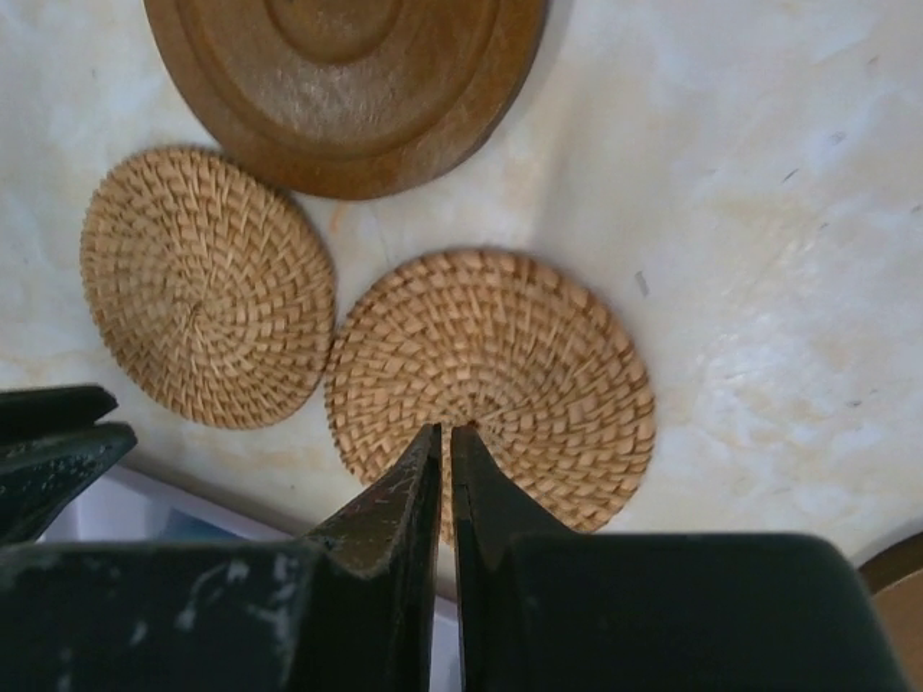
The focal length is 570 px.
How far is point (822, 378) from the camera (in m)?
0.153
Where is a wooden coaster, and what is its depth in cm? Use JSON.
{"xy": [356, 100], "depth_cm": 15.0}
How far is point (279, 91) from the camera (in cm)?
15.6
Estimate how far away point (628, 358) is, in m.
0.161
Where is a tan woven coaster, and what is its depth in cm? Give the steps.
Location: (206, 270)
Edge pixels: (86, 216), (323, 362)
Apparent span = sqrt((323 - 86)^2 + (362 - 216)^2) = 278 px
True span ≈ 9.6 cm
Distance from the camera = focal length * true span / apparent span = 570 * 9.6 / 278 = 19.7 cm
